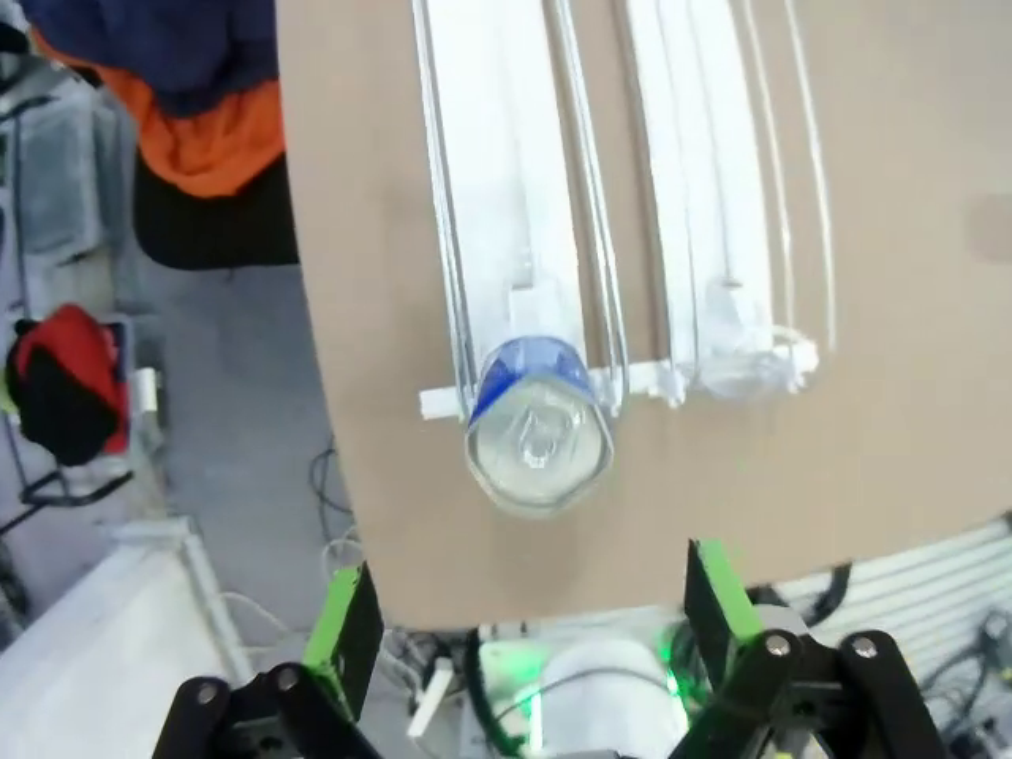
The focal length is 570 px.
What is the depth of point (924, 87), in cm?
28.2
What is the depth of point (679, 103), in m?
0.289
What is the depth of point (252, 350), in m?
1.251
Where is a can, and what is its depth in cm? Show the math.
Location: (539, 446)
Edges: (466, 453), (597, 402)
Apparent size = sqrt((597 - 466)^2 + (453 - 402)^2) = 141 px
Physical size: about 5.0 cm
Depth = focal length * physical size / apparent size = 570 * 5.0 / 141 = 20.2 cm
